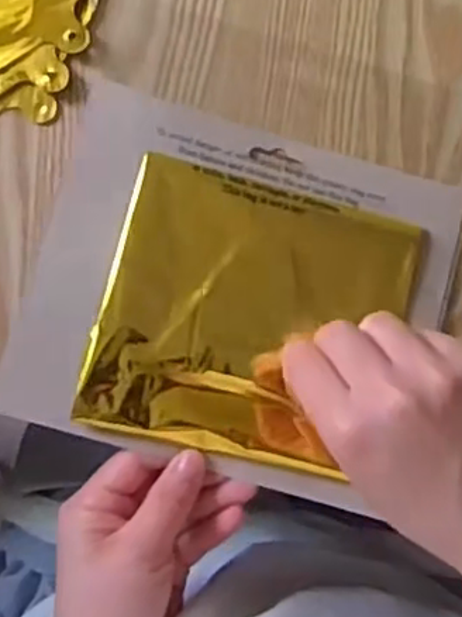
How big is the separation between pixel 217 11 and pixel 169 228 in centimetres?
11.6

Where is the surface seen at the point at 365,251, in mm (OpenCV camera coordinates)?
(65, -28, 412)

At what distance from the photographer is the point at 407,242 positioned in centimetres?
41.4

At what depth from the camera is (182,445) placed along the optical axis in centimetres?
40.7

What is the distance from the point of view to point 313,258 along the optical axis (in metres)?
0.411

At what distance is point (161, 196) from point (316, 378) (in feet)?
0.382

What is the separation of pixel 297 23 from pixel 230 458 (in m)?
0.217

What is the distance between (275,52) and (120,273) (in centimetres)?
13.7

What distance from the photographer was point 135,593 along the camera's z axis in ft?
1.228

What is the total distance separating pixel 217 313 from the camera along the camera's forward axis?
0.406 m

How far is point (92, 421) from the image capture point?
39.9 centimetres

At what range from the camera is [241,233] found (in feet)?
1.332

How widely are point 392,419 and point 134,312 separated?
0.133m

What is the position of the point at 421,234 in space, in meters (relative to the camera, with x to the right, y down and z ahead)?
(0.093, -0.036, 0.416)

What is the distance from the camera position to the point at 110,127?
412mm

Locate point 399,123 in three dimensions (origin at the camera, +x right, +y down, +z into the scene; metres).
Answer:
(0.085, -0.094, 0.426)

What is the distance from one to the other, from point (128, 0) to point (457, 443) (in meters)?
0.262

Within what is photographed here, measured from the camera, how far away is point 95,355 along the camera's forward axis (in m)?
0.398
